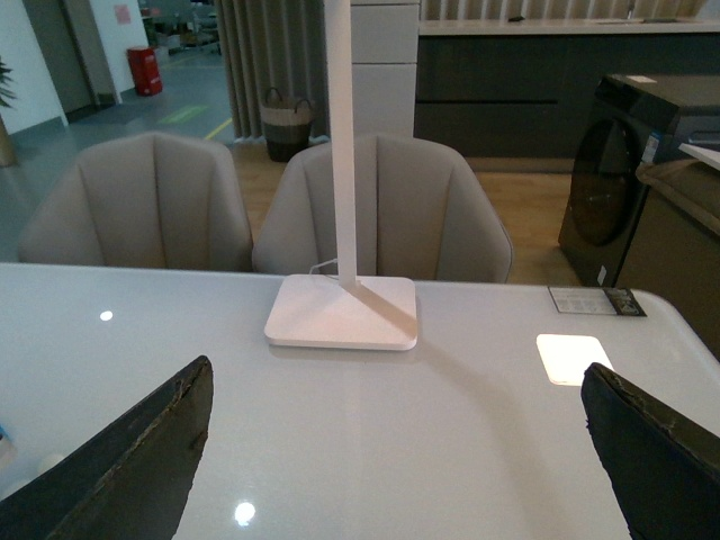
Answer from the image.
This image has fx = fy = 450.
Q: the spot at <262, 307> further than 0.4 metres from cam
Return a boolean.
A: true
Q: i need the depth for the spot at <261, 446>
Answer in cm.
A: 51.2 centimetres
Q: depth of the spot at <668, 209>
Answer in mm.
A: 1463 millimetres
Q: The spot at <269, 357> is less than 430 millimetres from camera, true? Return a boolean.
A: false
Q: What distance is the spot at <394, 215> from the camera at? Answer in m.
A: 0.959 metres
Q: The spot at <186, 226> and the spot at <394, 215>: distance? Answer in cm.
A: 46.5 centimetres
